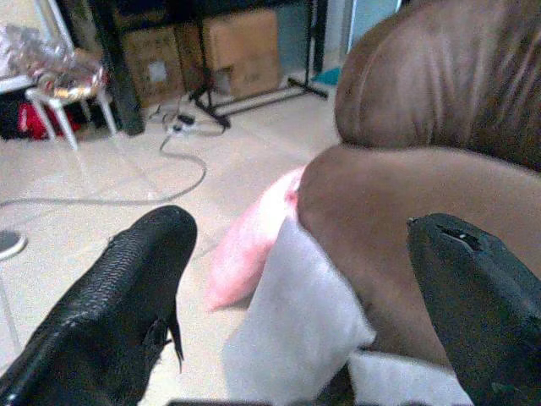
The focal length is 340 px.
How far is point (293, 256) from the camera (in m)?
0.593
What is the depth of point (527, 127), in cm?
71.8
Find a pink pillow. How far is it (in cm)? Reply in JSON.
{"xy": [250, 240], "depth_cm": 80.8}
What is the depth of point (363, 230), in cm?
58.9
